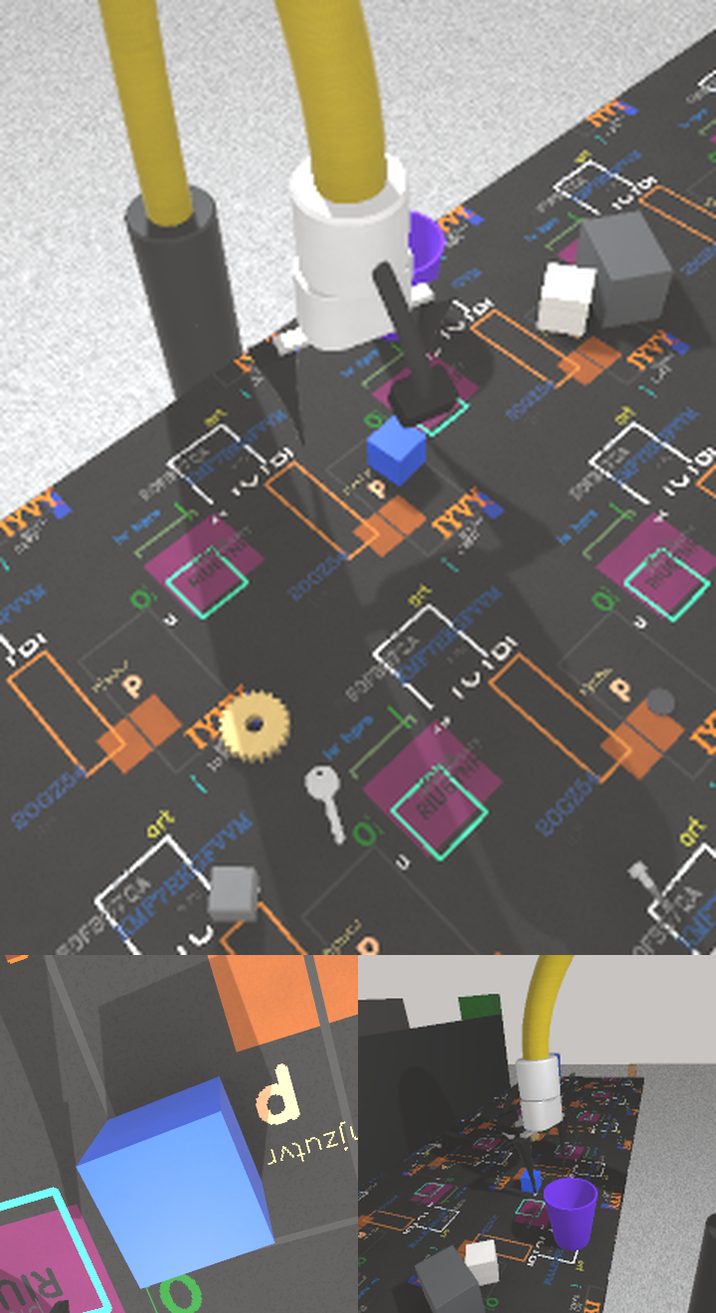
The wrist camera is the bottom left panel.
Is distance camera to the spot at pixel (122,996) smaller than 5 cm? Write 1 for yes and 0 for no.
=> 0
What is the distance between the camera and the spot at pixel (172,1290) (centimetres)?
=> 15.8 cm
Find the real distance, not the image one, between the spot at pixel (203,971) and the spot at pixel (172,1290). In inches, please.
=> 3.8 in
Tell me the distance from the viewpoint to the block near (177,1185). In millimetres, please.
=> 109 mm
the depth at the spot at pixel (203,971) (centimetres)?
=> 12.6 cm
